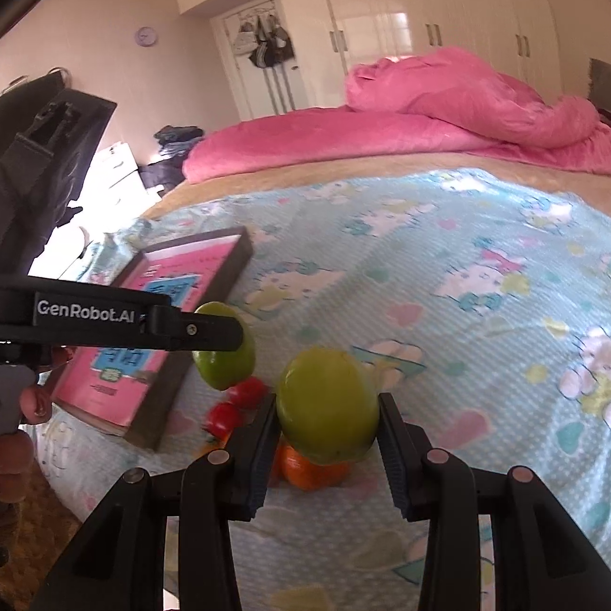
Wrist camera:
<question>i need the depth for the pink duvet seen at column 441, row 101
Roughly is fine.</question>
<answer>51cm</answer>
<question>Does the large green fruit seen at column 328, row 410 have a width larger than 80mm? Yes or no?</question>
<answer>No</answer>
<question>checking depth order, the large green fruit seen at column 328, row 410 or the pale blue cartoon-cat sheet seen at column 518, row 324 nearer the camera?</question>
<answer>The large green fruit</answer>
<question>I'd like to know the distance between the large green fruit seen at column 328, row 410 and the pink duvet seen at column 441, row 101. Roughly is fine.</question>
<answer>75cm</answer>
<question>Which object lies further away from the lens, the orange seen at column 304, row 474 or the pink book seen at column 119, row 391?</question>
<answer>The pink book</answer>
